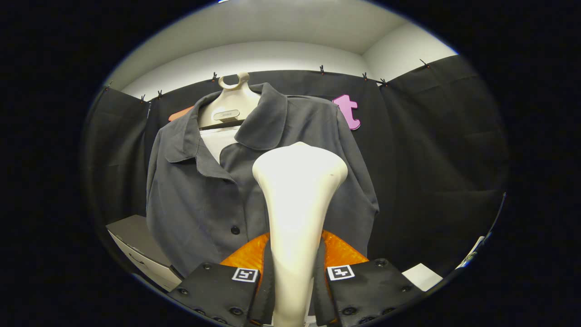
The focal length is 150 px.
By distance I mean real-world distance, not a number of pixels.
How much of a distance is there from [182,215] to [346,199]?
280 mm

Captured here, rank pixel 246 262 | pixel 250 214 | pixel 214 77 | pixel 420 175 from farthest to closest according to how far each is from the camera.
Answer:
pixel 214 77 > pixel 420 175 > pixel 250 214 > pixel 246 262

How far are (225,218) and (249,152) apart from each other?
123 millimetres

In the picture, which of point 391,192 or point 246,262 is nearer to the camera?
point 246,262

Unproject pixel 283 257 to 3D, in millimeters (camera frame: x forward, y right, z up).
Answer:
(87, -8, -71)

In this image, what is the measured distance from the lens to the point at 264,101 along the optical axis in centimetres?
21.4

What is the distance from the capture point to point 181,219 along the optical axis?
0.650 ft

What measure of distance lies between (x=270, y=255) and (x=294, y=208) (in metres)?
0.045

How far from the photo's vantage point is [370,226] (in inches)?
7.55

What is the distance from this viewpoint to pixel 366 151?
89.3cm

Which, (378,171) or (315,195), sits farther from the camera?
(378,171)

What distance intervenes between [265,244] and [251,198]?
0.376 ft

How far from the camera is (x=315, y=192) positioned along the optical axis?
0.381 feet

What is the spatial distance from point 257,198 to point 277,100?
0.600ft

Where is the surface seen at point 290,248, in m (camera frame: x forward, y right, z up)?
(0.091, -0.003, -0.064)

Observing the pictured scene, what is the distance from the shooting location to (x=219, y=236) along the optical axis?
0.199 metres

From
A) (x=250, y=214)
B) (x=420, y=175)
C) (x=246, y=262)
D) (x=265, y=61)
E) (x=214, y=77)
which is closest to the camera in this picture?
(x=246, y=262)

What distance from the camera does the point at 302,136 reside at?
0.228 meters

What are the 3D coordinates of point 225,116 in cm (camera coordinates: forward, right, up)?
(22.3, -11.9, 10.6)

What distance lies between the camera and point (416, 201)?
715mm

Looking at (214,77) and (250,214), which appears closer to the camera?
(250,214)

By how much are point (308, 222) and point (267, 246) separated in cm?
4.0

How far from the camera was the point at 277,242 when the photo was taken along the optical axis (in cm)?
9.8
